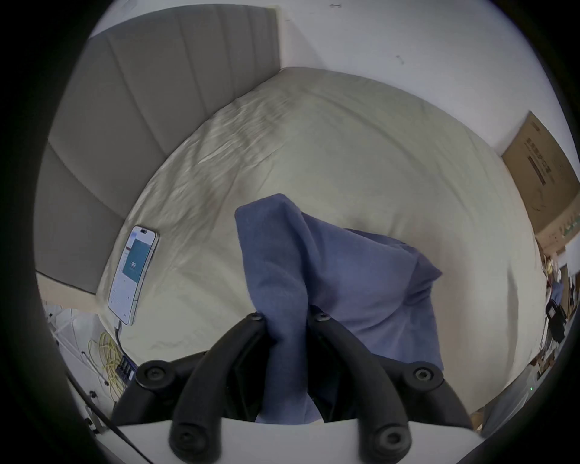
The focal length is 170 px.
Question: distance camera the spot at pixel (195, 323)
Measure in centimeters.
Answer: 16 centimeters

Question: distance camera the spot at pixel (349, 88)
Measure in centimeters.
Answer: 45 centimeters

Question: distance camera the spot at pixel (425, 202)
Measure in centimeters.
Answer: 23 centimeters

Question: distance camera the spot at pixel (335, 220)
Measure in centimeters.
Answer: 22 centimeters

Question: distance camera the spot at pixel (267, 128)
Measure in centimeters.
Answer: 31 centimeters

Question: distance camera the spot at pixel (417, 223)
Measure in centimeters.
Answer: 22 centimeters

